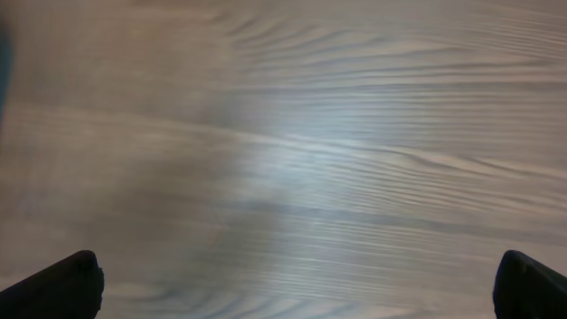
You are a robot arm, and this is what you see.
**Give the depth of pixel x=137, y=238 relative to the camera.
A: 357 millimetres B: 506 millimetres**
A

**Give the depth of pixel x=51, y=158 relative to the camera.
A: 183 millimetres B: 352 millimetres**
B

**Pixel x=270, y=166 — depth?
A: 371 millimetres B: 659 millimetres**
A

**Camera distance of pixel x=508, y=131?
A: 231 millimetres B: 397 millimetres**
B

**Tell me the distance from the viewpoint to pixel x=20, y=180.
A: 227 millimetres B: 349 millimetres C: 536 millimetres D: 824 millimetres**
B

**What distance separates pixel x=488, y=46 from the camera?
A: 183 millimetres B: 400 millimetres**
B

